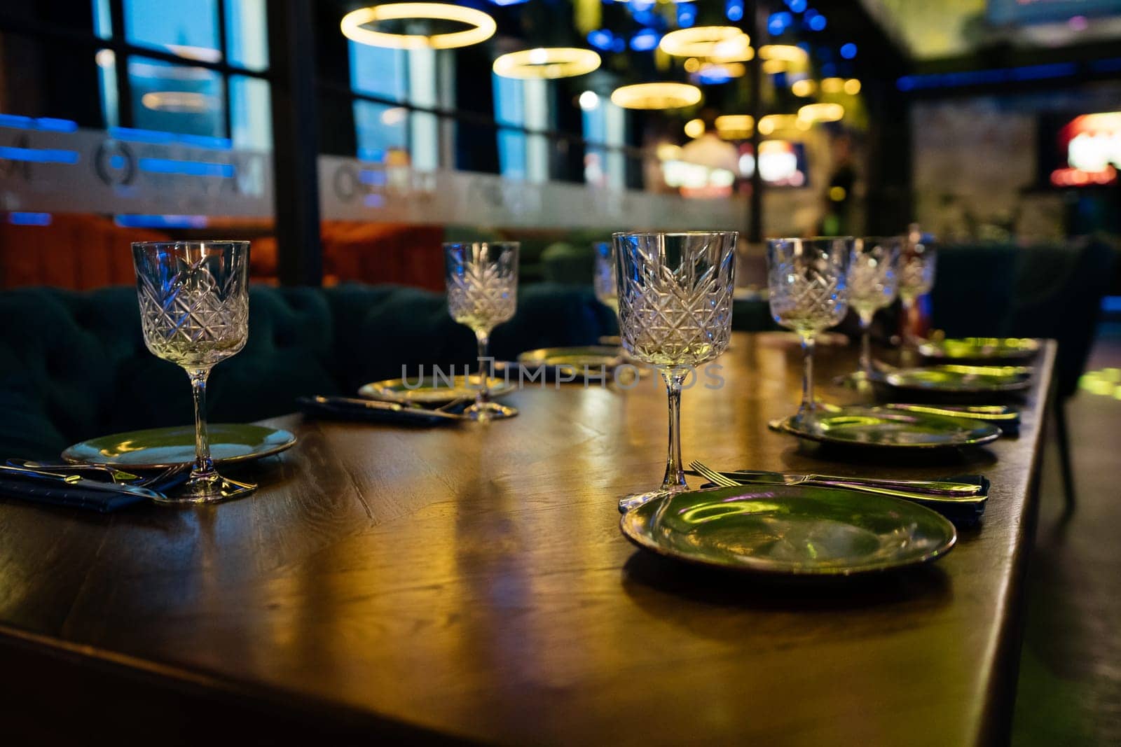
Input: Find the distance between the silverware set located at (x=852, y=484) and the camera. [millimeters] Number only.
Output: 1025
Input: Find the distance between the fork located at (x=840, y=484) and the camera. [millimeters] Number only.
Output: 1029
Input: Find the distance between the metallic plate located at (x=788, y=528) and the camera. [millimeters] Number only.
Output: 914
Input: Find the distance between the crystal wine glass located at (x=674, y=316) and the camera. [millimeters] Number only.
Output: 1038
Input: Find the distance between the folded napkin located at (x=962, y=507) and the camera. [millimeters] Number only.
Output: 965
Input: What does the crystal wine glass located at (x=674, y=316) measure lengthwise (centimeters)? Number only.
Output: 19.2
